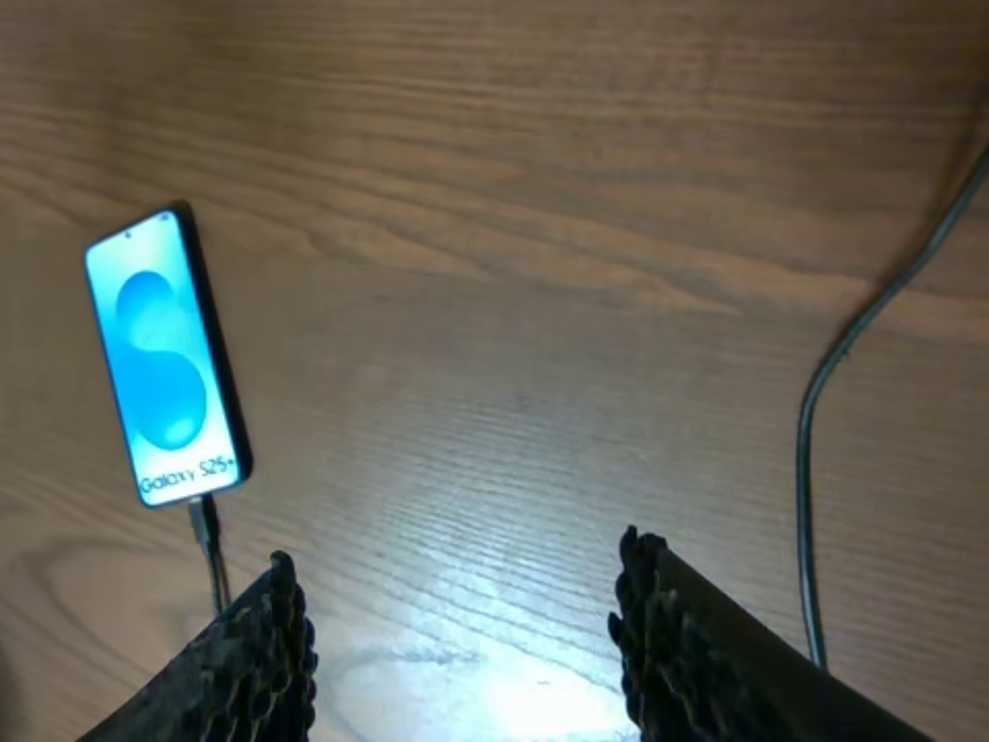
The real-world length of the smartphone comes to approximately 15.5 centimetres.
Along the camera's viewing axis, the smartphone is 37.1 centimetres out.
